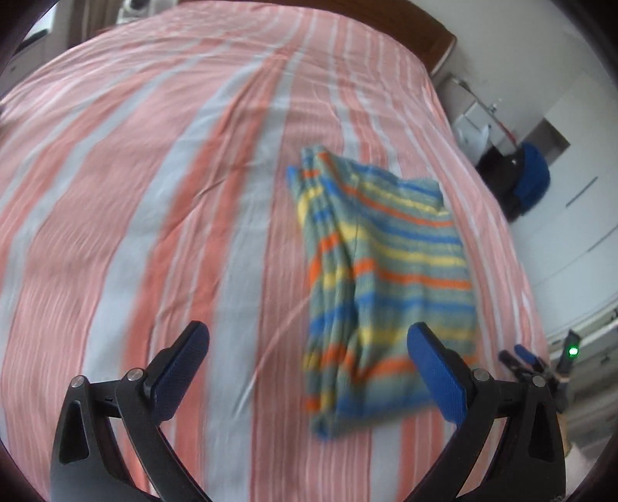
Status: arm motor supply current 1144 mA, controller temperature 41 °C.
**Question:** The bed near (154, 192) — depth?
**Answer:** about 15.1 centimetres

**Question:** Tell me how far into the scene the spot at (422, 407) sits, measured from the camera.
**Answer:** about 15.0 centimetres

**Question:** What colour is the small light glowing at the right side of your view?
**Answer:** Green

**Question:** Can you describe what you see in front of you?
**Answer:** I'm looking down at a bed with a pink, orange and white striped cover, and a folded cloth with grey, blue, yellow and orange stripes is lying on it. My two gripper fingers are at the bottom of the view. In the background there is a wooden headboard at the top, with a dark blue and black object and white cabinet-like surfaces to the right.

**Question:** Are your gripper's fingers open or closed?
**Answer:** My gripper's fingers are open, with a wide gap between them.

**Question:** Estimate how far from the lens the spot at (208, 83) is.
**Answer:** about 25.0 centimetres

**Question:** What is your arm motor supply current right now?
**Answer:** My arm motor supply current is 1144 mA.

**Question:** Please estimate how far the spot at (177, 167) lies from the bed near (154, 192).
**Answer:** about 3.3 centimetres

